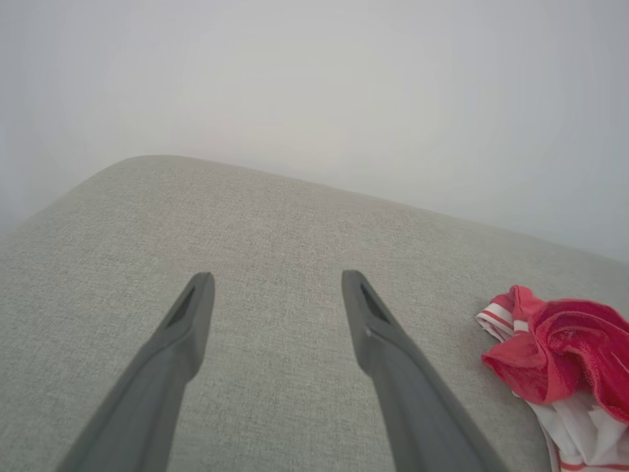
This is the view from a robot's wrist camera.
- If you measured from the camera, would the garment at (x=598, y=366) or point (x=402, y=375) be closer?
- Point (x=402, y=375).
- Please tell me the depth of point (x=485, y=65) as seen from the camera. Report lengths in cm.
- 52.0 cm.
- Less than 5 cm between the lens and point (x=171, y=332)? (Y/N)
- N.
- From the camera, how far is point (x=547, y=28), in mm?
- 497 mm.
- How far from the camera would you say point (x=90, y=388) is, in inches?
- 6.9 in.
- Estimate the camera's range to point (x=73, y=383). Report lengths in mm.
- 176 mm.
